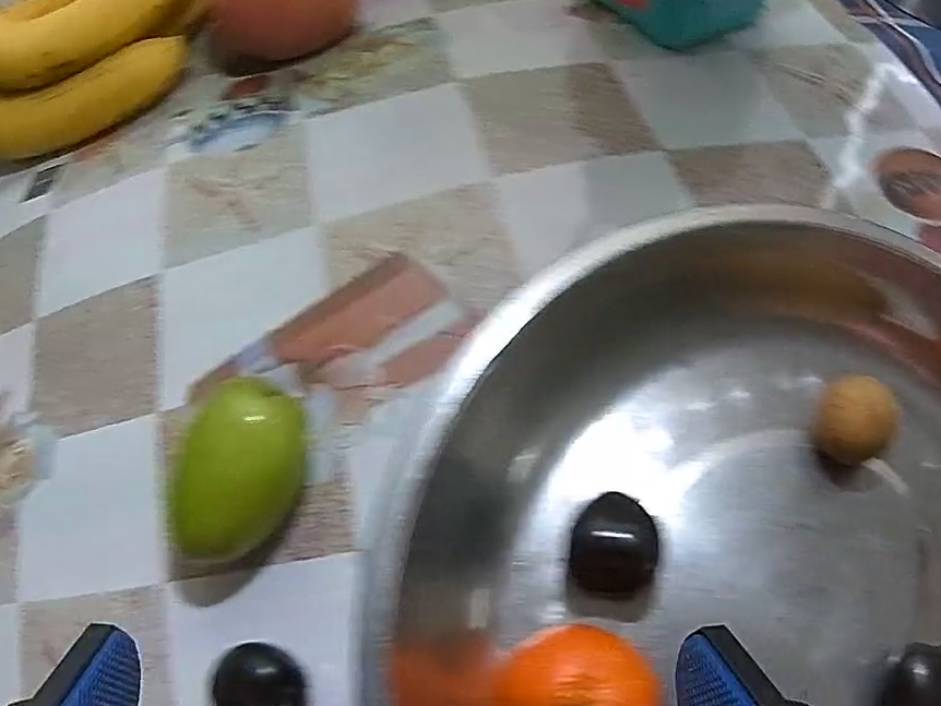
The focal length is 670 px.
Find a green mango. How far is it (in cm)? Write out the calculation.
Pixel: (235, 467)
Edge pixels: (223, 566), (252, 376)
Size in pixels = √((252 − 223)² + (566 − 376)²) = 192 px
Actual size ≈ 5.5 cm
Distance = focal length × actual size / size in pixels = 670 × 5.5 / 192 = 19.2 cm
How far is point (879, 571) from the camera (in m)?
0.160
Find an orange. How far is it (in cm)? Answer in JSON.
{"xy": [573, 704], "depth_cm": 13.9}
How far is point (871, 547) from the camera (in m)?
0.163
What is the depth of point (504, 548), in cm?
18.3
